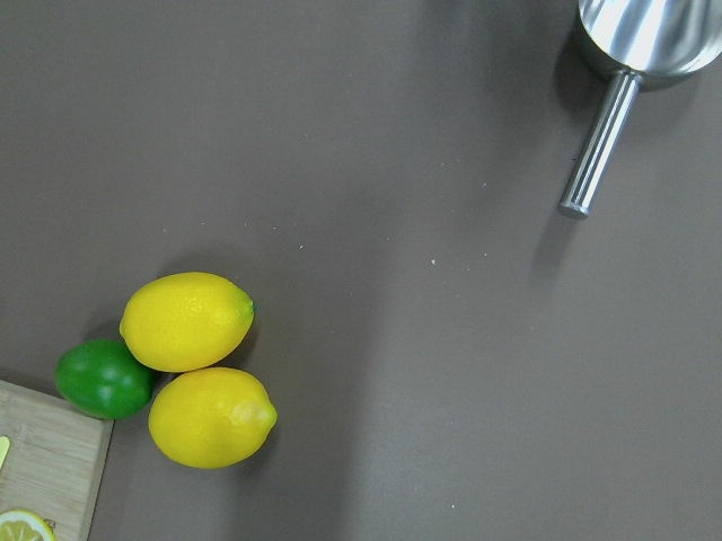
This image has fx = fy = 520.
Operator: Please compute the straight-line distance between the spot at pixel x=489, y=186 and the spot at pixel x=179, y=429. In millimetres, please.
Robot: About 265 millimetres, straight-line.
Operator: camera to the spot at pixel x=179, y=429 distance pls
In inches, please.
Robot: It's about 13.1 inches away.
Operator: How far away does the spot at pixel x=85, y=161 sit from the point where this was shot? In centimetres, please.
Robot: About 40.6 centimetres from the camera.
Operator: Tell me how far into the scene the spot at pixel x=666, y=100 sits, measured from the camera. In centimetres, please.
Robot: Roughly 35.8 centimetres from the viewpoint.
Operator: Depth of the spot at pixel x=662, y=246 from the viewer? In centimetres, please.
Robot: Estimated at 35.8 centimetres.
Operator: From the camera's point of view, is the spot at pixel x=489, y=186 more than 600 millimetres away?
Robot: no
